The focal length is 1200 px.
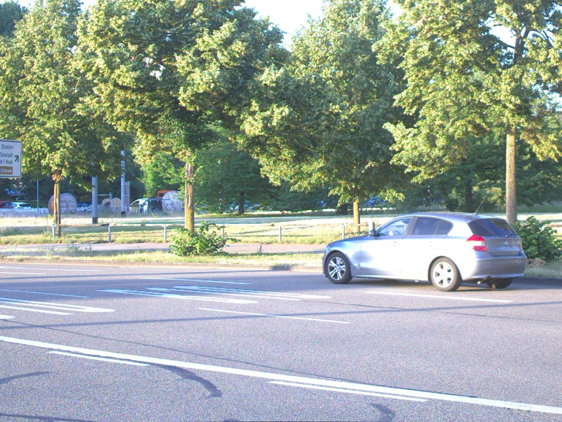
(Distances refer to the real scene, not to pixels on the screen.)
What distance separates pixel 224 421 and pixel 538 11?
18648mm

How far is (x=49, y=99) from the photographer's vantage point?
43258 millimetres

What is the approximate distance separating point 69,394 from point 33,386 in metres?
0.62

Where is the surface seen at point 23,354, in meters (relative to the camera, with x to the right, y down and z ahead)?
(-2.57, 1.42, 12.01)

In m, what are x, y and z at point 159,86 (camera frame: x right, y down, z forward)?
(-3.24, -3.30, 32.11)

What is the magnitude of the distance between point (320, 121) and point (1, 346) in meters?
21.0

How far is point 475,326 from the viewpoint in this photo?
49.9 ft

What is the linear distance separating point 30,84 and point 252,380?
37.8 meters

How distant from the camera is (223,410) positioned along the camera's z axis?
29.4ft

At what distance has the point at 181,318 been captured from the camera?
1603 centimetres

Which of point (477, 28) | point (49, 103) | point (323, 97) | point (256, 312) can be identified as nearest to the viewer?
point (256, 312)

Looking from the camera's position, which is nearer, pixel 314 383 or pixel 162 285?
pixel 314 383

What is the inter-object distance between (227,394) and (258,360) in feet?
6.70

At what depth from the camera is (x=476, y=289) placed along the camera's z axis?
21.0m

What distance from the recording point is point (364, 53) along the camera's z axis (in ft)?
126

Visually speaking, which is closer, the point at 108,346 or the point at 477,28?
the point at 108,346

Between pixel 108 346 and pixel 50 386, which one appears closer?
pixel 50 386

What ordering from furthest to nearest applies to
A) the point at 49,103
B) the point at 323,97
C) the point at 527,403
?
1. the point at 49,103
2. the point at 323,97
3. the point at 527,403

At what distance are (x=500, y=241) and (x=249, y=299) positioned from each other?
4581 mm

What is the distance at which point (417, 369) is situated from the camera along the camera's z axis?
11.2 m

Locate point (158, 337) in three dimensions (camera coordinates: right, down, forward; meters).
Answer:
(-1.38, 1.42, 13.59)

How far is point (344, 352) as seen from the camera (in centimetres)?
1244

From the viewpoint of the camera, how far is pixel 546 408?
916 cm
